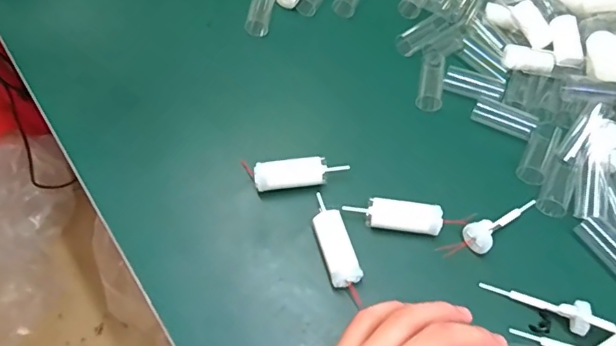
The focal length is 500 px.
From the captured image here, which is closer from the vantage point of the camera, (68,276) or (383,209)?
(383,209)

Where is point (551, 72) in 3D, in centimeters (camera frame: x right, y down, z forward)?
(20.6, -8.5, 40.5)

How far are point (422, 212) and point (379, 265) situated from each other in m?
0.047

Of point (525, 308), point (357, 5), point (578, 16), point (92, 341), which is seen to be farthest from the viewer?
point (92, 341)

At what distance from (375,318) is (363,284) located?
5.5cm

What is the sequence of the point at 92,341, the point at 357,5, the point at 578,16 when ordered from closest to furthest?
the point at 578,16, the point at 357,5, the point at 92,341

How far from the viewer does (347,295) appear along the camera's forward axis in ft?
1.099

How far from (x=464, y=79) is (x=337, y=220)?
172mm

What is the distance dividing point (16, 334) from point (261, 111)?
0.707 metres

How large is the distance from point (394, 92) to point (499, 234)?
0.161 m

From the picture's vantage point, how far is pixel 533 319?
325 mm

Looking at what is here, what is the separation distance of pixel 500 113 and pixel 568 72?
7.0 centimetres

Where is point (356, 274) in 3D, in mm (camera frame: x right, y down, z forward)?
(32, 65, 326)

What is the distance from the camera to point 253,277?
353mm

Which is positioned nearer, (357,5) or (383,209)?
(383,209)

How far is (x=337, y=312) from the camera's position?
1.083 feet

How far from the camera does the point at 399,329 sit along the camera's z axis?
0.271 meters

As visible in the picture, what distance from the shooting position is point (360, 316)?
11.39 inches

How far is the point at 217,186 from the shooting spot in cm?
48.7

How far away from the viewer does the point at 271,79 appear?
0.485 metres

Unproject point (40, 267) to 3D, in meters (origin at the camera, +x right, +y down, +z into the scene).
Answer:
(-0.498, 0.174, 0.967)

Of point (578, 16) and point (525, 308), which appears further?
point (578, 16)

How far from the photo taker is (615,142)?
0.362 m
